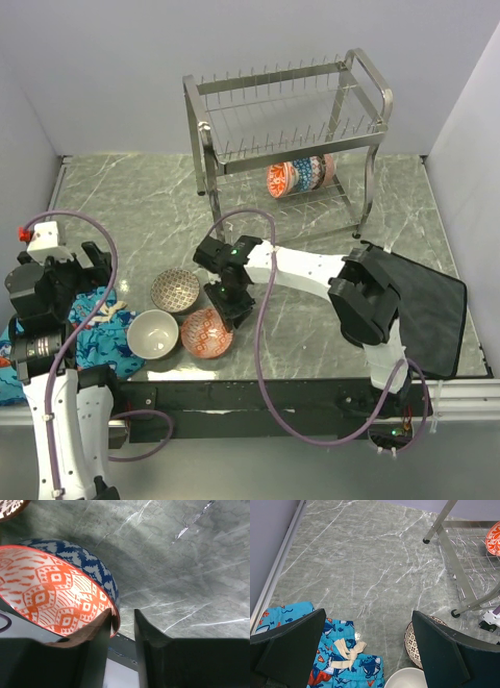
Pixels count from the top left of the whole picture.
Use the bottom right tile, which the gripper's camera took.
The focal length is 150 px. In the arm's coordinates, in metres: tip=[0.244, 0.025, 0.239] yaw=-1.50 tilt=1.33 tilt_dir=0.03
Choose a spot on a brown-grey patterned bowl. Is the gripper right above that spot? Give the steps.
Brown-grey patterned bowl: at (409, 643)
Spot straight below the gripper: (357, 644)
Gap right in the picture ≈ 0.104 m
Gap up in the picture ≈ 0.000 m
Picture right, in the arm's axes = (cos(yaw), sin(yaw)) = (cos(-1.50), sin(-1.50)) = (0.071, -0.997)
Picture up, in the arm's axes = (-sin(yaw), cos(yaw)) = (0.997, 0.071)
Move = gap right · picture right + gap up · picture up = 0.104 · (0.071, -0.997) + 0.000 · (0.997, 0.071) = (0.007, -0.104) m
Goal = tip + move = (0.244, 0.025) + (0.007, -0.104) = (0.251, -0.079) m
Length of the move = √(0.007² + (-0.104)²) = 0.104 m
Lined up (within 0.02 m)? 0.104 ≥ 0.02, so no
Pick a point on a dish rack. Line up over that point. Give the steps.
Dish rack: at (461, 570)
Spot straight below the gripper: (357, 644)
Gap right in the picture ≈ 0.260 m
Gap up in the picture ≈ 0.186 m
Picture right, in the arm's axes = (cos(yaw), sin(yaw)) = (cos(-1.50), sin(-1.50)) = (0.071, -0.997)
Picture up, in the arm's axes = (-sin(yaw), cos(yaw)) = (0.997, 0.071)
Move = gap right · picture right + gap up · picture up = 0.260 · (0.071, -0.997) + 0.186 · (0.997, 0.071) = (0.204, -0.246) m
Goal = tip + move = (0.244, 0.025) + (0.204, -0.246) = (0.448, -0.221) m
Length of the move = √(0.204² + (-0.246)²) = 0.320 m
Lined up before the move (within 0.02 m)? 0.320 ≥ 0.02, so no
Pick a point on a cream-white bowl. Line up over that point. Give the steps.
Cream-white bowl: at (414, 681)
Spot straight below the gripper: (357, 644)
Gap right in the picture ≈ 0.125 m
Gap up in the picture ≈ -0.072 m
Picture right, in the arm's axes = (cos(yaw), sin(yaw)) = (cos(-1.50), sin(-1.50)) = (0.071, -0.997)
Picture up, in the arm's axes = (-sin(yaw), cos(yaw)) = (0.997, 0.071)
Move = gap right · picture right + gap up · picture up = 0.125 · (0.071, -0.997) + (-0.072) · (0.997, 0.071) = (-0.063, -0.130) m
Goal = tip + move = (0.244, 0.025) + (-0.063, -0.130) = (0.181, -0.105) m
Length of the move = √((-0.063)² + (-0.130)²) = 0.144 m
Lined up before the move (within 0.02 m)? 0.144 ≥ 0.02, so no
